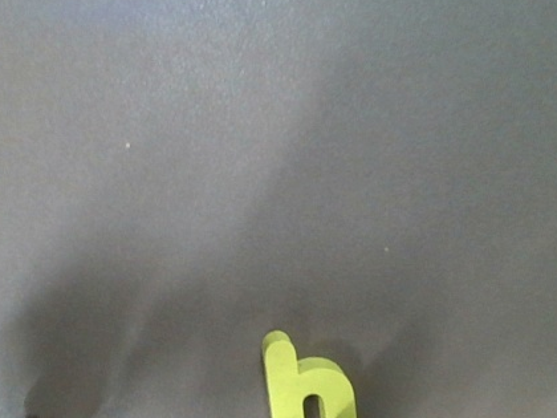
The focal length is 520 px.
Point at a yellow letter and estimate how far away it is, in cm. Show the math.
Pixel: (292, 380)
Edge pixels: (268, 395), (351, 384)
Size in the image = sqrt((351 - 268)**2 + (395 - 384)**2) = 84 px
Actual size ~ 2.3 cm
Distance = focal length * actual size / size in the image = 520 * 2.3 / 84 = 14.2 cm
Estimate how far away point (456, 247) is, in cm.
14.4
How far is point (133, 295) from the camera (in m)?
0.146
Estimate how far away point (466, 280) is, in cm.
14.5
